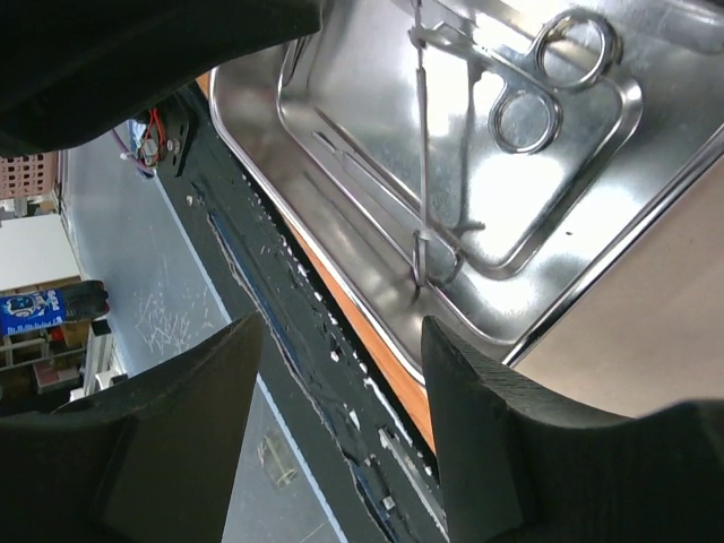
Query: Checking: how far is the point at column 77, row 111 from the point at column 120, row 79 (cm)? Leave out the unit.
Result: 1.3
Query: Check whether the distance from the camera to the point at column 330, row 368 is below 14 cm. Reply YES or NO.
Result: NO
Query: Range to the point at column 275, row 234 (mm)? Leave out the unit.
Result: 330
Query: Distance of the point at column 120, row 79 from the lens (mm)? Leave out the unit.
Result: 107
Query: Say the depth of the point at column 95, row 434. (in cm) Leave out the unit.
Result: 5.6
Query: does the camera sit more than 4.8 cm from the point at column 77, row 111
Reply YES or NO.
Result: YES
